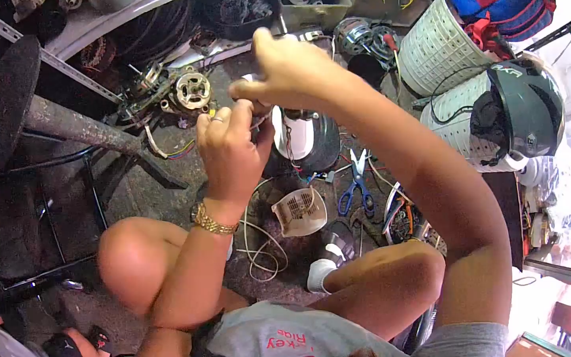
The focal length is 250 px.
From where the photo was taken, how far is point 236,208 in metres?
0.29

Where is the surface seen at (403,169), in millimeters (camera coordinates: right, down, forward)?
(106, -8, 202)

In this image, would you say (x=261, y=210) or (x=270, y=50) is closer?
(x=270, y=50)

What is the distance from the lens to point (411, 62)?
25.97 inches

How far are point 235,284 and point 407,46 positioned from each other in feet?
3.09

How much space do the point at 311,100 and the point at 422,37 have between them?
625mm

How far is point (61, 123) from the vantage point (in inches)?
11.30

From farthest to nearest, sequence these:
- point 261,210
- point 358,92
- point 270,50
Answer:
1. point 261,210
2. point 270,50
3. point 358,92

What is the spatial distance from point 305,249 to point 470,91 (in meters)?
0.67

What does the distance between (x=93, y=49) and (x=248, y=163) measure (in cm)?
58.2

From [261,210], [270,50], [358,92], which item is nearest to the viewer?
[358,92]

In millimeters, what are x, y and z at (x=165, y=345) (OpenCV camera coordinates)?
(-146, 212, 228)

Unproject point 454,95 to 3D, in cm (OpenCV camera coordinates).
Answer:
(49.2, -23.1, 55.6)

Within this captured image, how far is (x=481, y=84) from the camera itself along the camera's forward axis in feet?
1.42

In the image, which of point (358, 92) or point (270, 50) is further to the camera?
point (270, 50)

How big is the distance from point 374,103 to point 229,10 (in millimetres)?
599

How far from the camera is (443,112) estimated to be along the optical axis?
59.8cm

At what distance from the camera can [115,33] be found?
0.43 meters

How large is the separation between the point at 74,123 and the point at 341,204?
728 mm

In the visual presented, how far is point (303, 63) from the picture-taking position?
0.21 metres

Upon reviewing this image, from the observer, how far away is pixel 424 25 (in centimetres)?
52.6

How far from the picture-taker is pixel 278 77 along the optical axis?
216 millimetres
